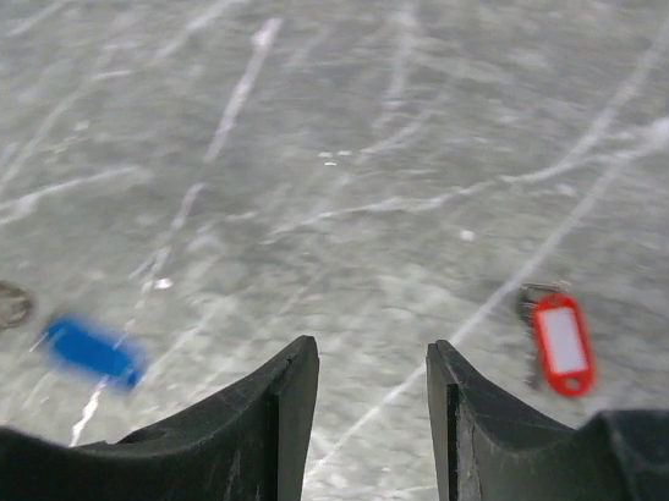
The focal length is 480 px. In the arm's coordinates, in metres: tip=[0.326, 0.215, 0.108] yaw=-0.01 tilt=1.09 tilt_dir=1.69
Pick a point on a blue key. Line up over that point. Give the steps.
Blue key: at (78, 345)
Where the gripper would land: (429, 358)
Offset right in the image ≈ -0.212 m
Offset up in the image ≈ 0.009 m
Image right, in the arm's axes = (cos(yaw), sin(yaw)) = (cos(-0.01), sin(-0.01)) = (1.000, -0.010)
Image up, in the arm's axes = (-sin(yaw), cos(yaw)) = (0.010, 1.000)
Move = offset right × image right + offset up × image up = -0.212 × (1.000, -0.010) + 0.009 × (0.010, 1.000) = (-0.212, 0.011) m
Goal = tip + move = (0.326, 0.215) + (-0.212, 0.011) = (0.114, 0.226) m
Distance to move = √((-0.212)² + 0.011²) = 0.212 m
Lined up before the move (within 0.02 m)? 0.212 ≥ 0.02, so no
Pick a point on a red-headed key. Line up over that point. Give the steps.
Red-headed key: at (557, 317)
Where the gripper would land: (429, 358)
Offset right in the image ≈ 0.062 m
Offset up in the image ≈ 0.020 m
Image right, in the arm's axes = (cos(yaw), sin(yaw)) = (cos(-0.01), sin(-0.01)) = (1.000, -0.010)
Image up, in the arm's axes = (-sin(yaw), cos(yaw)) = (0.010, 1.000)
Move = offset right × image right + offset up × image up = 0.062 × (1.000, -0.010) + 0.020 × (0.010, 1.000) = (0.062, 0.019) m
Goal = tip + move = (0.326, 0.215) + (0.062, 0.019) = (0.388, 0.234) m
Distance to move = √(0.062² + 0.019²) = 0.065 m
Lined up before the move (within 0.02 m)? 0.065 ≥ 0.02, so no
